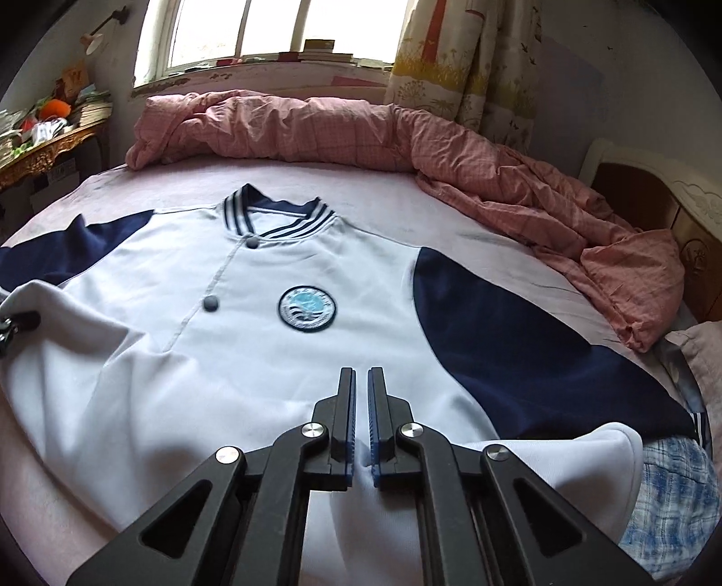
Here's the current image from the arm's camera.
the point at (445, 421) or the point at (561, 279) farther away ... the point at (561, 279)
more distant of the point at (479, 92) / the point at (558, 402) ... the point at (479, 92)
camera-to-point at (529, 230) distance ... 47.7 cm
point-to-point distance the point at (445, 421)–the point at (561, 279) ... 41.2 cm
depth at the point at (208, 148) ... 63.4 cm
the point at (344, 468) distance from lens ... 6.6 cm
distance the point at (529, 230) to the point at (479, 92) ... 58.0 cm
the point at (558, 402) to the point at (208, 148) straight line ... 94.6 cm
